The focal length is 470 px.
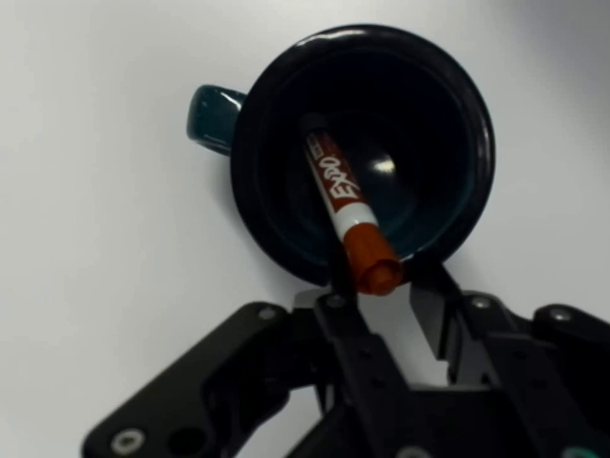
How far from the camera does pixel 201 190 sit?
0.898ft

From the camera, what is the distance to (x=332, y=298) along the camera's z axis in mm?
129

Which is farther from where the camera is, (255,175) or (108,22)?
(108,22)

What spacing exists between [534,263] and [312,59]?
0.574 feet

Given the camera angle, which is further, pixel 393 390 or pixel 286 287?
pixel 286 287

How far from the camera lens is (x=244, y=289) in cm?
27.4

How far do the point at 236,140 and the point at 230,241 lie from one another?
0.10m

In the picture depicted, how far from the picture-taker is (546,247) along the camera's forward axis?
0.874ft

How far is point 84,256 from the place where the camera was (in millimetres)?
279

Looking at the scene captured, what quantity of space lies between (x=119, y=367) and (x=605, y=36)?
0.34 metres

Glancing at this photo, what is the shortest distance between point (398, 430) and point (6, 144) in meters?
0.30

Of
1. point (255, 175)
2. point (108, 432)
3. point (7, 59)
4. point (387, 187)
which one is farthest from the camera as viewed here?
point (7, 59)

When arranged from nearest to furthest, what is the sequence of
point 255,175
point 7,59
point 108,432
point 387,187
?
point 108,432, point 255,175, point 387,187, point 7,59

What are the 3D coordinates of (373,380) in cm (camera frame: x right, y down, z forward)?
(1.3, 2.9, 8.9)

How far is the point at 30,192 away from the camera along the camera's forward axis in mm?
280

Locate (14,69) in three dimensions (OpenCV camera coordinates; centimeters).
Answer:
(-17.5, -9.6, 27.7)

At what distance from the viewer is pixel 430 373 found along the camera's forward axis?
269 millimetres

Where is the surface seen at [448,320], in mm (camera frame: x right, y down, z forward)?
(42, 27, 136)

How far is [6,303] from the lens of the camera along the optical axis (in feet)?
0.93

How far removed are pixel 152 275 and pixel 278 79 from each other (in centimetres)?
15.1

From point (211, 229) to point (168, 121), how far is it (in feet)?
0.22

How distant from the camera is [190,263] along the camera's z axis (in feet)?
0.90
